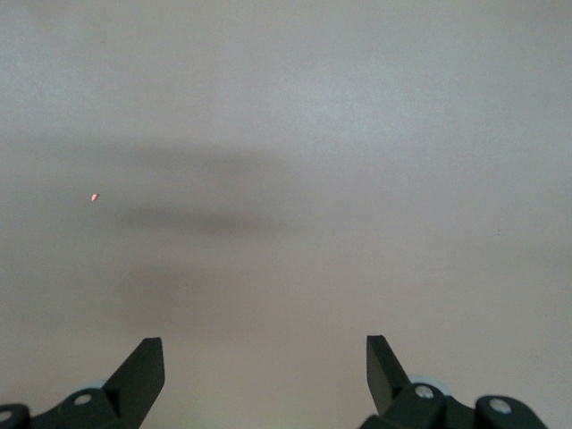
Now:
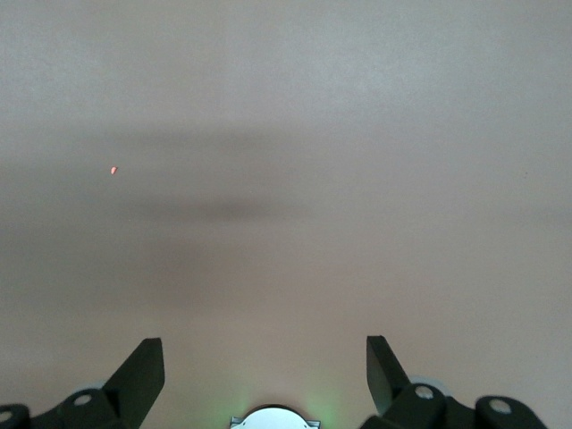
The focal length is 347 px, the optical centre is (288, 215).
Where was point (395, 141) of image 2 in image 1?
[384, 177]
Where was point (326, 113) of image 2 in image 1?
[318, 144]
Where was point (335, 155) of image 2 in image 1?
[324, 186]
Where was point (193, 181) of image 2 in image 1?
[179, 200]
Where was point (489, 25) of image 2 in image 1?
[481, 73]
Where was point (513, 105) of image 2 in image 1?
[501, 150]
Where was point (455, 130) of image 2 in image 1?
[444, 171]
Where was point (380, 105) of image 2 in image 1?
[372, 140]
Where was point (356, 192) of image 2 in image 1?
[342, 224]
